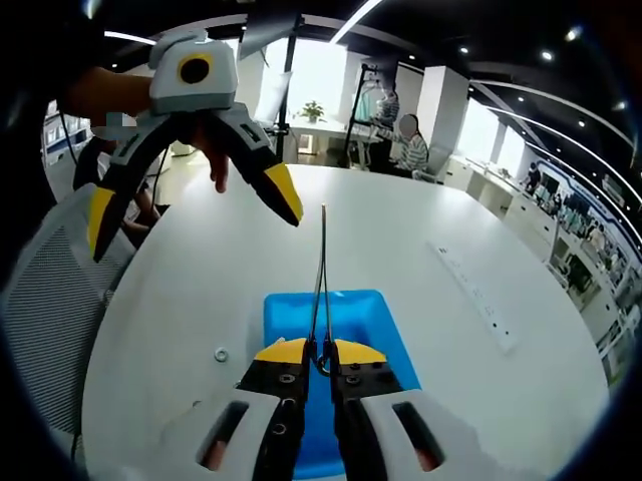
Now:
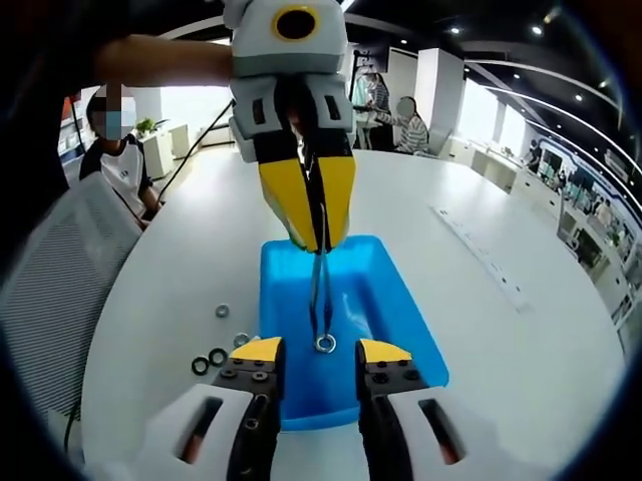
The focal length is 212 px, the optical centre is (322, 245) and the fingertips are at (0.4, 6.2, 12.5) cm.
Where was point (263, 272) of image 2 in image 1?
[266, 319]
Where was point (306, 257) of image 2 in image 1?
[305, 308]
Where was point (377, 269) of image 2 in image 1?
[375, 319]
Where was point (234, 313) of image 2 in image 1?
[233, 357]
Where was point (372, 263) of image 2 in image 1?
[371, 313]
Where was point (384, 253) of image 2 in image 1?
[383, 303]
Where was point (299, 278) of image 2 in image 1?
[298, 327]
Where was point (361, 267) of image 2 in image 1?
[361, 317]
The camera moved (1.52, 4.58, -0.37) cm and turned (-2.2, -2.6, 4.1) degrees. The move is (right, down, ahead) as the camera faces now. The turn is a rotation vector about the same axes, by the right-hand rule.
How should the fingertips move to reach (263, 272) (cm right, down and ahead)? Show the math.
Same point in image 1: (266, 319)
Lens distortion: too large to triangulate
Depth: about 17.8 cm
Right of the camera = (x - centre x) * depth / focal length = (263 - 322) * 17.8 / 212 = -5.0 cm
Down from the camera = (y - centre y) * depth / focal length = (272 - 245) * 17.8 / 212 = 2.3 cm
From the fingertips = (right, down, depth) - fingertips = (-5.0, 2.3, 17.8) - (0.4, 6.2, 12.5) = (-5.4, -3.9, 5.3) cm
Would the fingertips close on that exact spot? no
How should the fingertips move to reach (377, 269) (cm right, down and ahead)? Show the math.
Same point in image 1: (375, 319)
Lens distortion: too large to triangulate
Depth: about 21.5 cm
Right of the camera = (x - centre x) * depth / focal length = (377 - 322) * 21.5 / 212 = 5.6 cm
Down from the camera = (y - centre y) * depth / focal length = (269 - 245) * 21.5 / 212 = 2.4 cm
From the fingertips = (right, down, depth) - fingertips = (5.6, 2.4, 21.5) - (0.4, 6.2, 12.5) = (5.2, -3.8, 9.0) cm
Would the fingertips close on that exact spot? no
